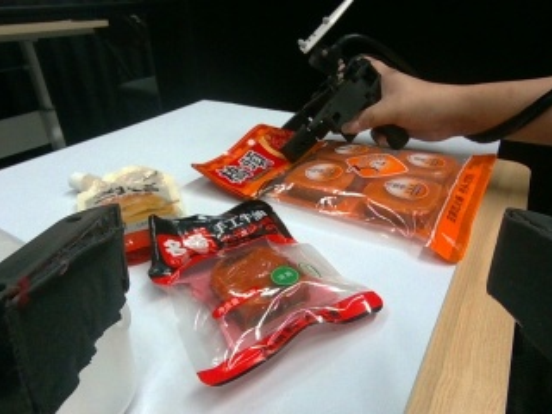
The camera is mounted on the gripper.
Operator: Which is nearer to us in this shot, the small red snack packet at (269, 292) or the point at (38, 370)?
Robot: The nearer one is the point at (38, 370).
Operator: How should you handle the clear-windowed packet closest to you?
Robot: Grip it gently without tearing the plastic
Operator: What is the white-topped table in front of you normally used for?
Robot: Holding things up to work on
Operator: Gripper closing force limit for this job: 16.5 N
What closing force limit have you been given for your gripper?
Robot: The gripper closing force limit is 16.5 N.
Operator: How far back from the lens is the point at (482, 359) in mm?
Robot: About 214 millimeters from the camera.
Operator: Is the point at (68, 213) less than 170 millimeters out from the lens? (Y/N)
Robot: N
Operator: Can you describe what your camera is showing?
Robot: Several packaged foods lie on a white table with a wooden edge, while a person's hand holds a black gripper device over the orange packets at the back.
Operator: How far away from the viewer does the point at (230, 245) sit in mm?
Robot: About 277 millimeters.
